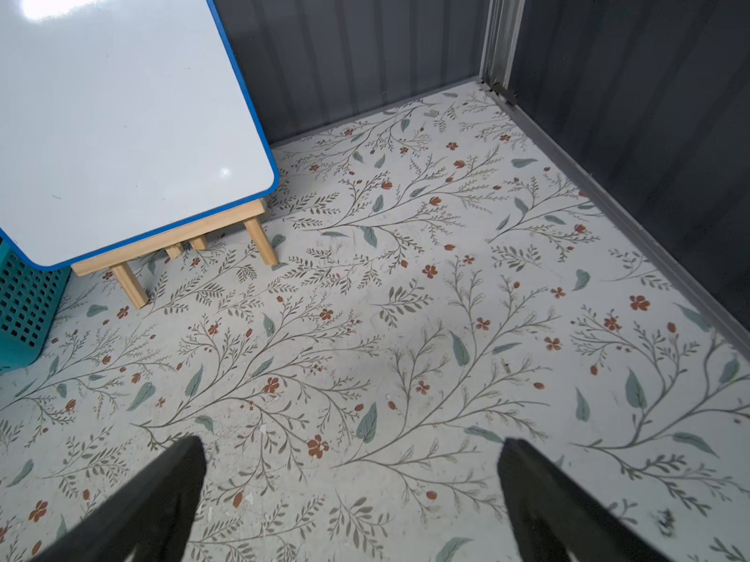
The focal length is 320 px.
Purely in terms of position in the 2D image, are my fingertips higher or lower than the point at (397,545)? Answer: higher
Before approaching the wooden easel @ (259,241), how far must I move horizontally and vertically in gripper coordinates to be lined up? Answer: left 5 inches, then down 2 inches
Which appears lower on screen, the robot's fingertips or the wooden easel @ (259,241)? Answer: the robot's fingertips
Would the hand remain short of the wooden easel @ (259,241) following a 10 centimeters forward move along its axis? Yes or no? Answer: yes
